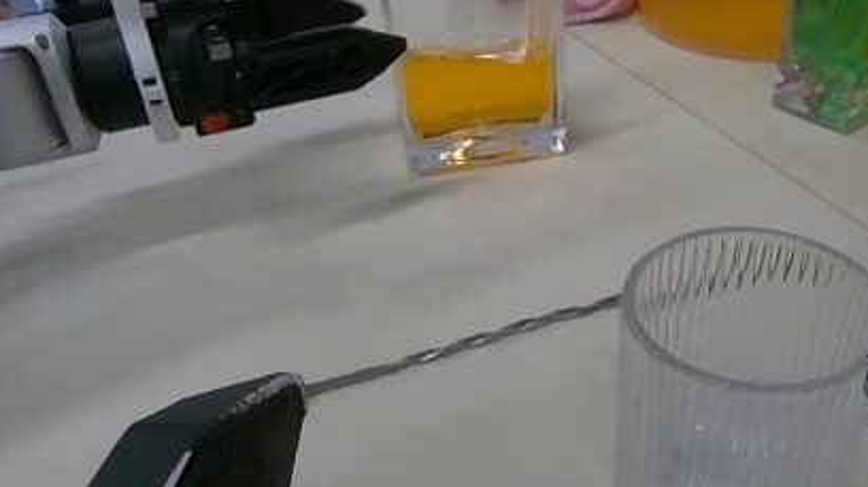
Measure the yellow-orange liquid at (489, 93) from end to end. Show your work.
Real span ≈ 7.8 cm
Endpoints: (405, 93), (554, 93)
Span in pixels = 554 − 405 = 149 px
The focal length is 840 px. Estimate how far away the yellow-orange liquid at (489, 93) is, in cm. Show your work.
Distance from the camera = focal length × real span ÷ span in pixels = 840 × 7.8 ÷ 149 = 44.0 cm
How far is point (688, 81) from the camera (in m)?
0.53
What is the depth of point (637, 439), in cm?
22.9
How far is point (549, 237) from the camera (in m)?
0.41
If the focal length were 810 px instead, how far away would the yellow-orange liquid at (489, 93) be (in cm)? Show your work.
Distance from the camera = focal length × real span ÷ span in pixels = 810 × 7.8 ÷ 149 = 42.4 cm
